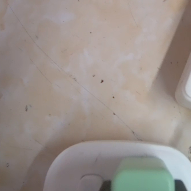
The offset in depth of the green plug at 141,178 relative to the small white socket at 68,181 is -0.053 meters.
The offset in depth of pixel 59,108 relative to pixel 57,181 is 0.039 meters.
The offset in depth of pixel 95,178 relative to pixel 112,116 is -0.034 meters.
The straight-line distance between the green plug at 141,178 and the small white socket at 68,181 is 0.065 meters.
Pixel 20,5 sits 0.192 meters from the camera.
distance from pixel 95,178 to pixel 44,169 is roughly 0.055 meters
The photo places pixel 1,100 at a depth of 0.180 meters.
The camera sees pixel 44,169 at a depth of 0.164 meters.
